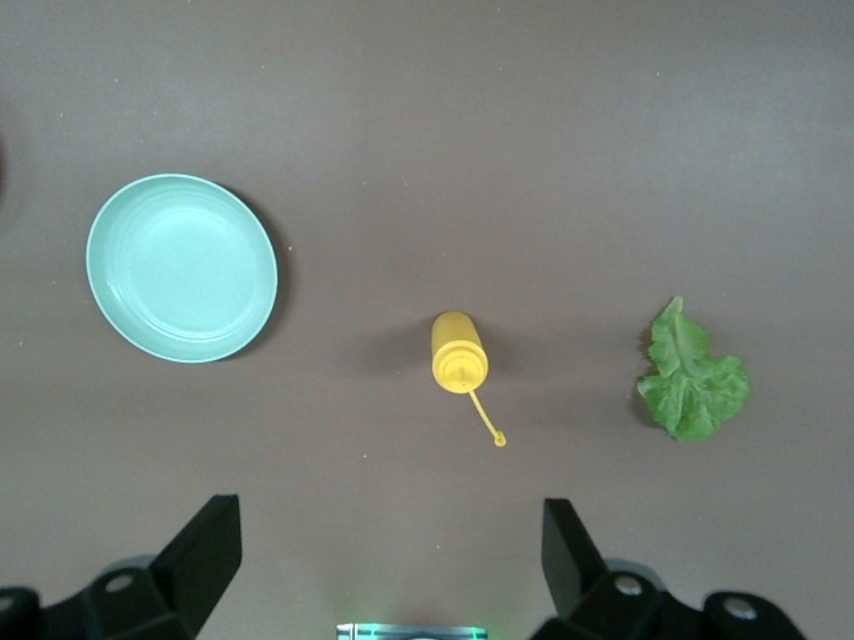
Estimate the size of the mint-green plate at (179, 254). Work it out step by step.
Real size ≈ 19.9 cm
Edges: (87, 268), (276, 268)
Apparent size = 276 − 87 = 189 px
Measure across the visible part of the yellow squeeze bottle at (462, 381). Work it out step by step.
Real size ≈ 3.7 cm
Edges: (441, 386), (484, 377)
Apparent size = √((484 − 441)² + (386 − 377)²) = 44 px
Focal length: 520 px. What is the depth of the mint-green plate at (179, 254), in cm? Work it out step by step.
Depth = focal length × real size ÷ apparent size = 520 × 19.9 ÷ 189 = 54.8 cm
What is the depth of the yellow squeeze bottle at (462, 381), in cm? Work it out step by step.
Depth = focal length × real size ÷ apparent size = 520 × 3.7 ÷ 44 = 43.7 cm
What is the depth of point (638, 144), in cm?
53.2
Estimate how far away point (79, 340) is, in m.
0.579
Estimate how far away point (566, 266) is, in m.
0.561
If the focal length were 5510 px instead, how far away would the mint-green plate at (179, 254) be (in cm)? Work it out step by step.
Depth = focal length × real size ÷ apparent size = 5510 × 19.9 ÷ 189 = 580.2 cm
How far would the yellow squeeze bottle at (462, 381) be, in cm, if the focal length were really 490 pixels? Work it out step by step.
Depth = focal length × real size ÷ apparent size = 490 × 3.7 ÷ 44 = 41.2 cm
